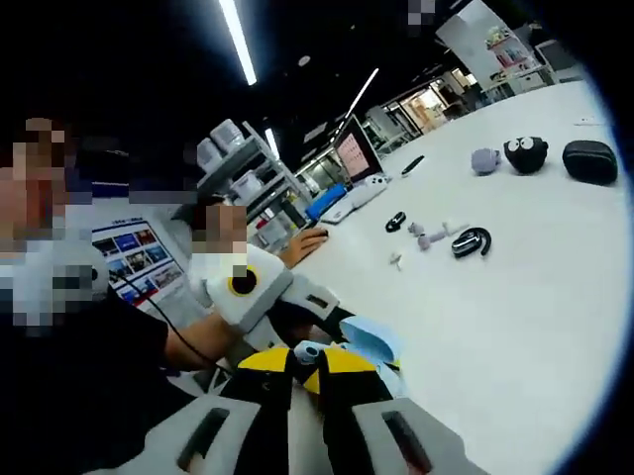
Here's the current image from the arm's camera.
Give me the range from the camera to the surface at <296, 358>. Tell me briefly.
About 11.6 cm from the camera.

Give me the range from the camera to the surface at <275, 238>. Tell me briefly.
About 234.6 cm from the camera.

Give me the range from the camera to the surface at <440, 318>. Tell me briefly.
About 13.0 cm from the camera.

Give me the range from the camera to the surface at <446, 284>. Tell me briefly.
About 15.1 cm from the camera.

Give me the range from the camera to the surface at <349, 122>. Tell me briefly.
About 63.9 cm from the camera.

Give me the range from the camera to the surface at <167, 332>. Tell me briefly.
About 34.1 cm from the camera.

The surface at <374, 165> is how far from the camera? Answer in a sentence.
It's 66.3 cm away.

